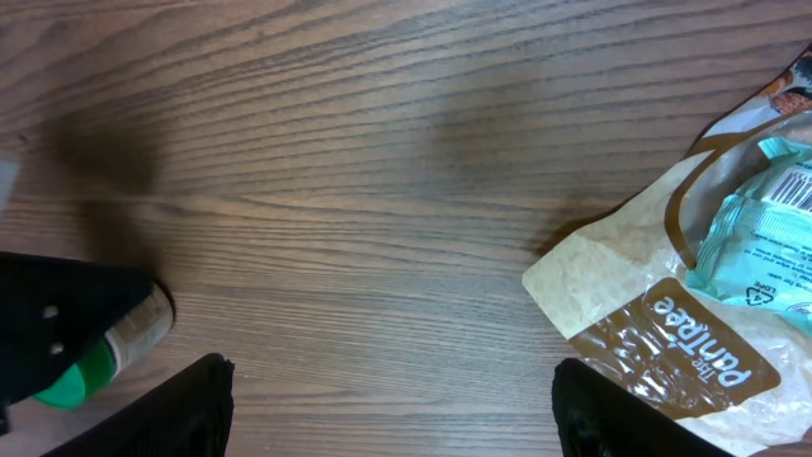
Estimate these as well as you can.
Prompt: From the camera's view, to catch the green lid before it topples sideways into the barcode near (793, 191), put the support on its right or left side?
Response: Right.

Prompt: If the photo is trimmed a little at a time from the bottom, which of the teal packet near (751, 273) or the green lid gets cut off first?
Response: The green lid.

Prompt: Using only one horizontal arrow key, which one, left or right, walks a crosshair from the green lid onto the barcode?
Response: Right.

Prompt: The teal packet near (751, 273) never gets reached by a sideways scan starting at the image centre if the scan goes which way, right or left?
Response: Left.

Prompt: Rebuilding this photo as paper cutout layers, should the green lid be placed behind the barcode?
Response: Yes.

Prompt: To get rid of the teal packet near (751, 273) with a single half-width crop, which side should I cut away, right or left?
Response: Right.

